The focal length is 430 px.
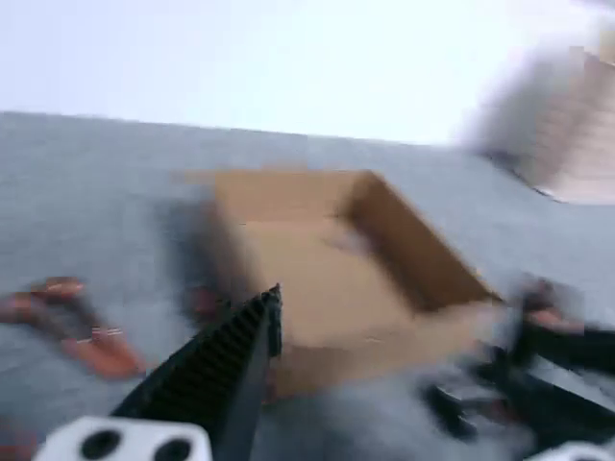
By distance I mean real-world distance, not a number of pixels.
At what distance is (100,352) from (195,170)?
192 millimetres

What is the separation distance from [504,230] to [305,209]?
0.207 m

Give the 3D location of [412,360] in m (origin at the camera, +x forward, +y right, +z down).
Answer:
(0.277, 0.066, 0.083)

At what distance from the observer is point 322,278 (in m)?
0.315

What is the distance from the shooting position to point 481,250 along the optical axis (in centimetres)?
39.6

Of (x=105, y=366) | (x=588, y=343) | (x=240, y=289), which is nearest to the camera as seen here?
(x=588, y=343)

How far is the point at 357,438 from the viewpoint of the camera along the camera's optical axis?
23.2cm

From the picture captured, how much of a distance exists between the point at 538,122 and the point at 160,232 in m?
0.550

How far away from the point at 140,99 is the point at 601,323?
46.5 cm

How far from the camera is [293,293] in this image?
0.296 metres

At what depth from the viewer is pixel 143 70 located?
0.418m

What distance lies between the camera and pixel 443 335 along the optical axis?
275 mm

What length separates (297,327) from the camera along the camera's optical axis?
0.903 feet

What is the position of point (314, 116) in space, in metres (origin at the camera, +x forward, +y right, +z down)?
(0.506, 0.007, -0.133)

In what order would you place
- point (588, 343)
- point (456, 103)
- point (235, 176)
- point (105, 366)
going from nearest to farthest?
point (588, 343) → point (105, 366) → point (235, 176) → point (456, 103)

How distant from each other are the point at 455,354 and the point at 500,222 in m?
0.200

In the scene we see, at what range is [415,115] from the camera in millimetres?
547

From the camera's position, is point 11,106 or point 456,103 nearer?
point 11,106

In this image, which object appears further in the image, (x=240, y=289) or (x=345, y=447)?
(x=240, y=289)

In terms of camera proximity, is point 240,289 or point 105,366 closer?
point 105,366

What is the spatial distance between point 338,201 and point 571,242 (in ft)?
0.827

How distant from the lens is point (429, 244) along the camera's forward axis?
340mm

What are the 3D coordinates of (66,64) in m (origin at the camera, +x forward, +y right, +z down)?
(0.394, -0.219, -0.150)
